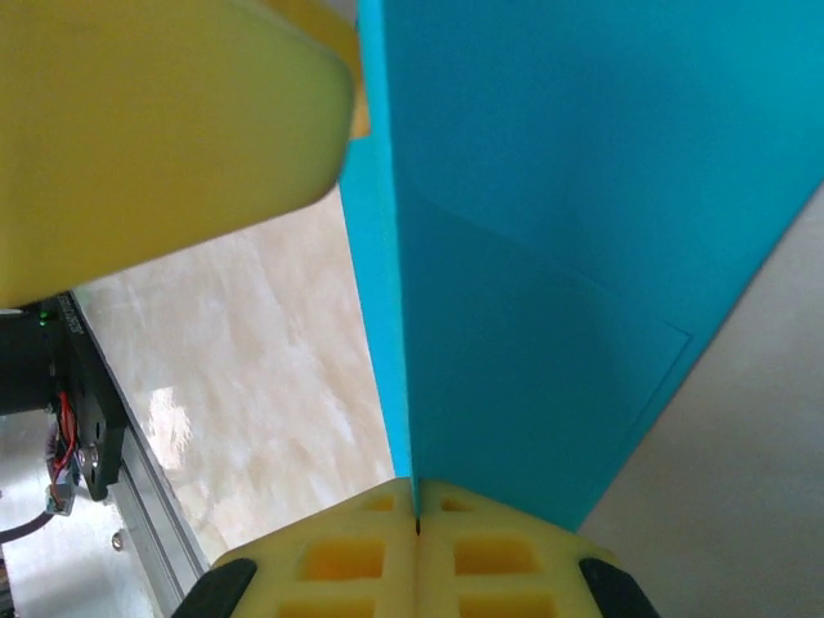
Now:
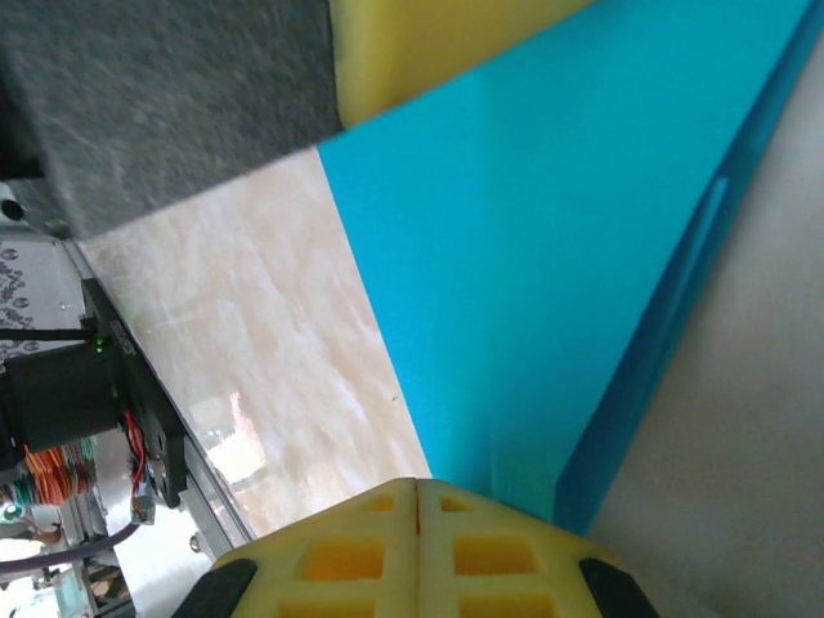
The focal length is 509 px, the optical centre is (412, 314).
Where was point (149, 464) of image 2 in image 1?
[80, 451]
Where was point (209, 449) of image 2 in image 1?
[155, 445]
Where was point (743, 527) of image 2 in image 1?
[714, 582]
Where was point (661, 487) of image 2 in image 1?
[645, 539]
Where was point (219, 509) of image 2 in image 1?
[154, 507]
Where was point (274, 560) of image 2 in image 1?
on the gripper
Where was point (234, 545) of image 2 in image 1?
[165, 546]
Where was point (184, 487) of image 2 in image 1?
[115, 480]
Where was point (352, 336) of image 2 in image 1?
[353, 359]
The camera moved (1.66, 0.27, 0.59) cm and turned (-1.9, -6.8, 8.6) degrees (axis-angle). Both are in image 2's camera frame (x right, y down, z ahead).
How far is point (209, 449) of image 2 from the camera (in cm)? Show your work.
Match in image 1: (155, 445)
Lens distortion: small
With the camera's turn undone = (155, 445) rotated by (1.9, 6.8, -8.6) degrees = (248, 452)
Parallax in x = 248 - 209 = 39 px
Pixels from centre = 248 - 412 = -164 px
Depth = (focal length · move right - pixels from centre · move ahead) / parallax = (509 · 1.66 - (-164) · 0.59) / 39 = (844.94 - (-96.76)) / 39 = 941.7 / 39 = 24.1 cm
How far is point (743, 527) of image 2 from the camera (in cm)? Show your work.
Match in image 1: (714, 582)
Lens distortion: small
With the camera's turn undone = (714, 582) rotated by (1.9, 6.8, -8.6) degrees = (836, 527)
Parallax in x = 836 - 743 = 93 px
Pixels from centre = 836 - 412 = 424 px
Depth = (focal length · move right - pixels from centre · move ahead) / parallax = (509 · 1.66 - 424 · 0.59) / 93 = (844.94 - 250.16) / 93 = 594.78 / 93 = 6.4 cm
